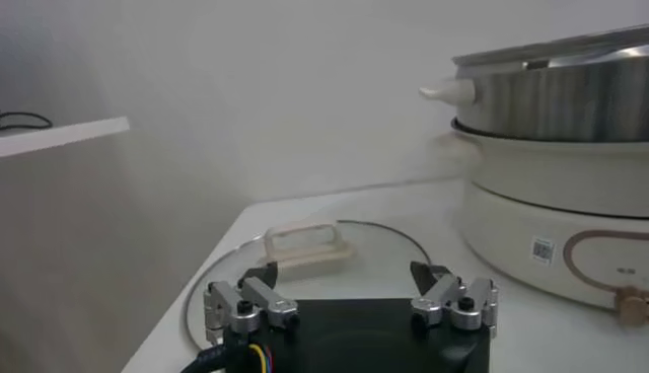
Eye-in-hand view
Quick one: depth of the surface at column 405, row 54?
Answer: approximately 58.3 cm
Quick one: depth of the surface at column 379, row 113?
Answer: approximately 61.9 cm
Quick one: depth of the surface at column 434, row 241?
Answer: approximately 43.2 cm
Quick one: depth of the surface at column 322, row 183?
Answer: approximately 67.0 cm
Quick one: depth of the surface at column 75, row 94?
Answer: approximately 62.7 cm
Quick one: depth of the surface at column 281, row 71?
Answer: approximately 60.1 cm
